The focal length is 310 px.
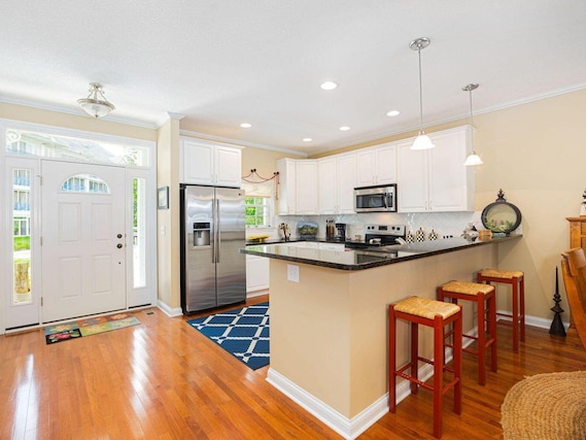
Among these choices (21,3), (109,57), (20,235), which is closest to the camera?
(21,3)

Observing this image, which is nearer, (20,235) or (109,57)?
(109,57)

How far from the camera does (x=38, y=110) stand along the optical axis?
376 cm

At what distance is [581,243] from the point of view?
296cm

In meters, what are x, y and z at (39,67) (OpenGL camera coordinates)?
(-2.27, 1.37, -2.85)

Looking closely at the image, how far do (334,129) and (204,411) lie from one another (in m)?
3.97

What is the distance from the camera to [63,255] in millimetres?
3931

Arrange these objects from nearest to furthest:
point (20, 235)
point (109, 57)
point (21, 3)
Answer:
point (21, 3)
point (109, 57)
point (20, 235)

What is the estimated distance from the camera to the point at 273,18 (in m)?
2.14

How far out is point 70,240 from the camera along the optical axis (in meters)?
3.97

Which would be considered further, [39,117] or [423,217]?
[423,217]

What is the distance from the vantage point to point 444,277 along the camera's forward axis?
2715 mm

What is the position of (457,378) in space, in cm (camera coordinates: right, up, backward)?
(106, -101, -197)

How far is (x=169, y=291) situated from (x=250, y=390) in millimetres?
2299

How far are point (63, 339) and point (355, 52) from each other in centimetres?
406

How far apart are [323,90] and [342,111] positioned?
75cm

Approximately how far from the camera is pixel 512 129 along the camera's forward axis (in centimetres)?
365

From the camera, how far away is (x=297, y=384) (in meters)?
2.23

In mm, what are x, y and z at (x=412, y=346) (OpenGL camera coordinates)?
(862, -912, -2225)

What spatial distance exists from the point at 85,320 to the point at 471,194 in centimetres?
511

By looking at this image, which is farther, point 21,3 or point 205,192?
point 205,192

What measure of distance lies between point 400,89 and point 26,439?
160 inches

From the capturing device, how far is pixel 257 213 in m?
5.81
